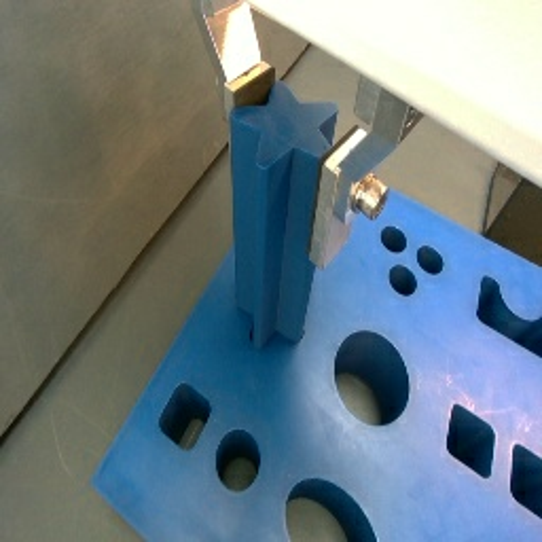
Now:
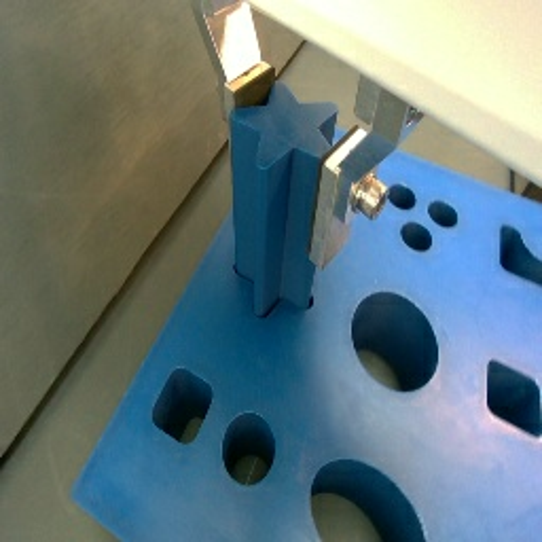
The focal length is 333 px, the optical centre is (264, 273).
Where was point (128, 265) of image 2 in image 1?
[125, 263]
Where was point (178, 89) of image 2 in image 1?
[178, 101]
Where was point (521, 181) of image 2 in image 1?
[492, 211]
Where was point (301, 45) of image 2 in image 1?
[301, 55]
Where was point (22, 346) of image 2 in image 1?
[32, 330]
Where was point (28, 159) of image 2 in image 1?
[41, 168]
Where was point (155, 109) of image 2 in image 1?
[156, 120]
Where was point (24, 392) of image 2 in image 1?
[33, 370]
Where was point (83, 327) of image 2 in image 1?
[84, 316]
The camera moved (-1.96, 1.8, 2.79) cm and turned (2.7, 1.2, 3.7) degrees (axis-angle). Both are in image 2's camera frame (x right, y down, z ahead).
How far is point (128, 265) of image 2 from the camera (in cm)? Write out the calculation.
In image 1: (125, 263)
Lens distortion: small
Corrected for the turn = (125, 263) rotated by (-2.7, -1.2, -3.7) degrees = (117, 288)
Parallax in y = 288 - 265 = 23 px
Pixels from centre = 288 - 273 = 15 px
Depth = (focal length · move down - pixels from centre · move ahead) / parallax = (333 · 1.8 - 15 · 2.79) / 23 = (599.4 - 41.85) / 23 = 557.55 / 23 = 24.2 cm
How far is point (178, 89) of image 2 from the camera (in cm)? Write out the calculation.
In image 1: (178, 101)
Lens distortion: small, but non-square pixels can throw off triangulation
Estimated depth ≈ 28.0 cm
